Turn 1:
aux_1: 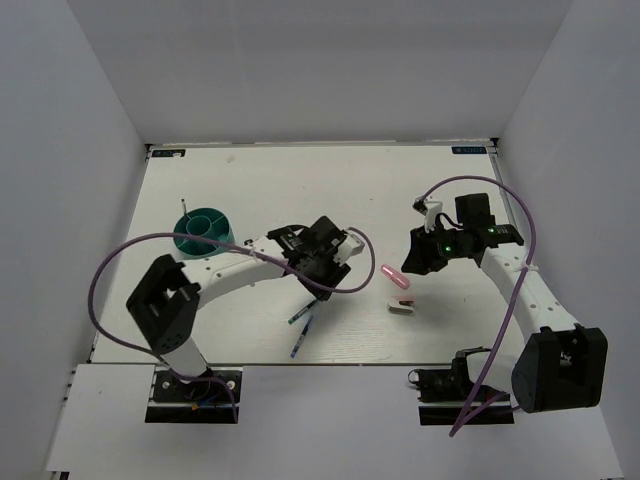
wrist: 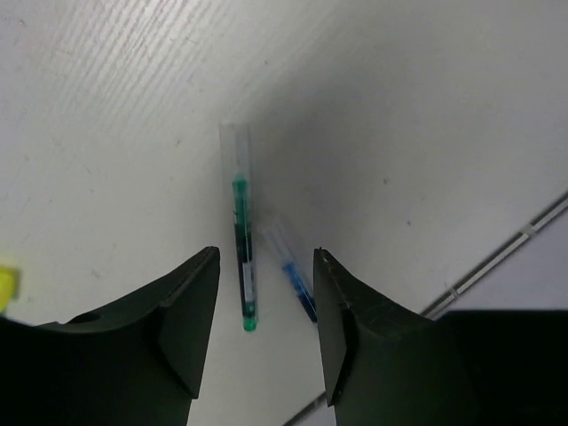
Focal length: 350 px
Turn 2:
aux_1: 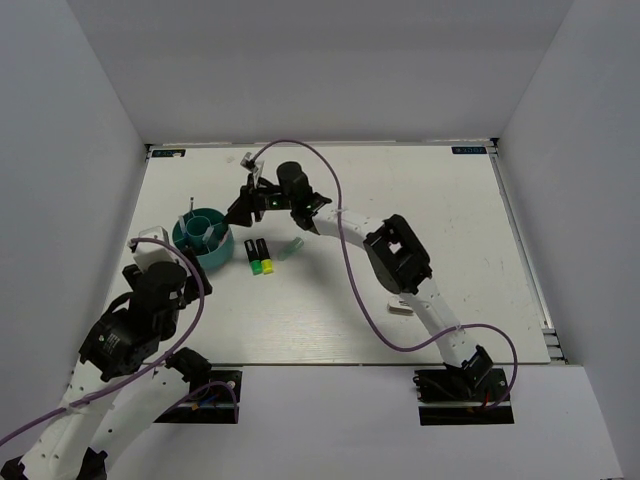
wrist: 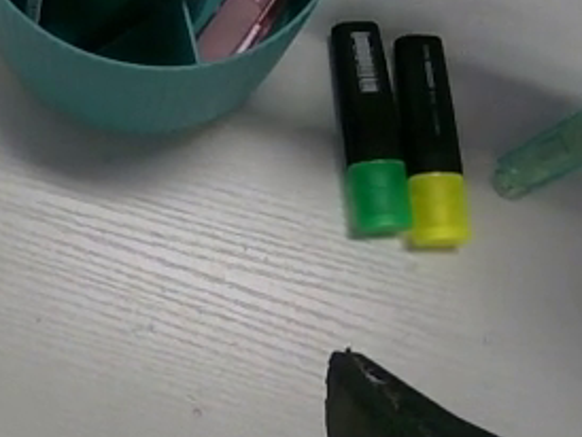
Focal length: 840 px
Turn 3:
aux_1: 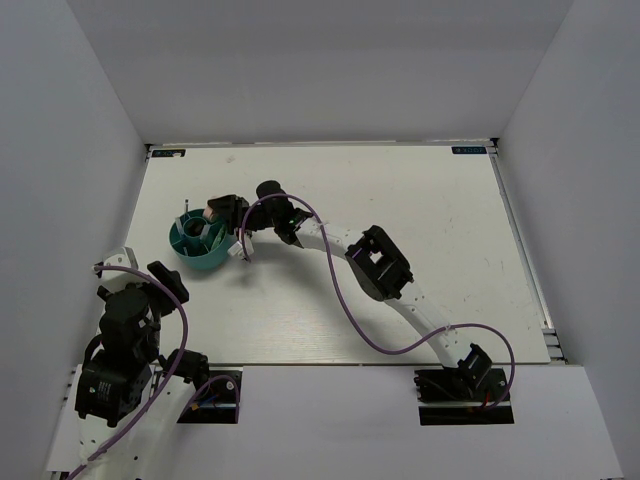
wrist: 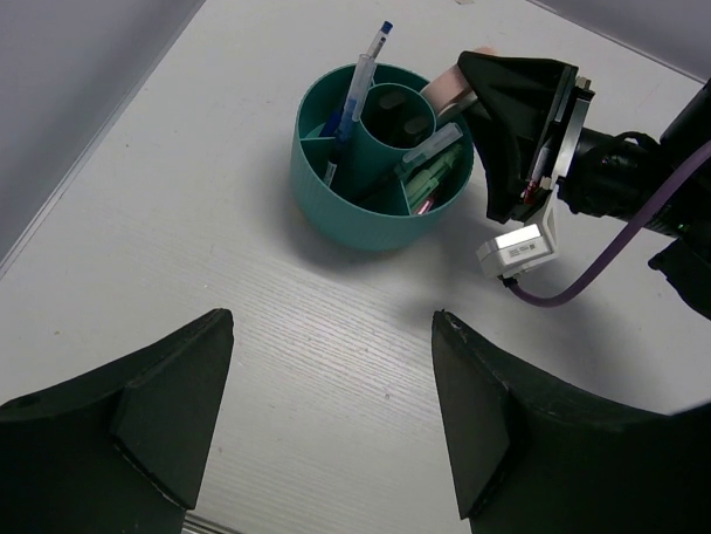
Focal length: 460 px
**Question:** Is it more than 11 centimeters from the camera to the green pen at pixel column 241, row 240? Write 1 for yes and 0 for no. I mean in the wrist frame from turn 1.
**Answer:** 1

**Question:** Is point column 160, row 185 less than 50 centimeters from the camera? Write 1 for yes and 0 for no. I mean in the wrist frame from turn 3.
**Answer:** 1

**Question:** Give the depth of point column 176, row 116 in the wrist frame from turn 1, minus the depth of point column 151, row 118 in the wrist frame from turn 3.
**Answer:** -25.7 centimeters

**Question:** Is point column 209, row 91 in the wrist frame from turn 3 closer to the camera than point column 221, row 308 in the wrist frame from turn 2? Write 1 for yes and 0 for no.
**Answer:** 0

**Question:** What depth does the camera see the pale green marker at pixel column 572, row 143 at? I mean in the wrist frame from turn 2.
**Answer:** about 43.4 centimeters

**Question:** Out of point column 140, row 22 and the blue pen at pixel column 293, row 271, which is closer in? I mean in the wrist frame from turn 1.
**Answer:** point column 140, row 22

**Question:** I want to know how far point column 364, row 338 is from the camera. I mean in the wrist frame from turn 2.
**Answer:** about 39.5 centimeters

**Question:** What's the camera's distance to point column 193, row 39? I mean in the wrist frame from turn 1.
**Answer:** about 16.2 centimeters

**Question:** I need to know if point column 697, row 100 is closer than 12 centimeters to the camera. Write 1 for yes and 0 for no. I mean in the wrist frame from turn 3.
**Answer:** 0

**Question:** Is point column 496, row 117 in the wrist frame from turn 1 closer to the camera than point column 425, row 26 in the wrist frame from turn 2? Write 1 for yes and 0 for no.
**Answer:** 1

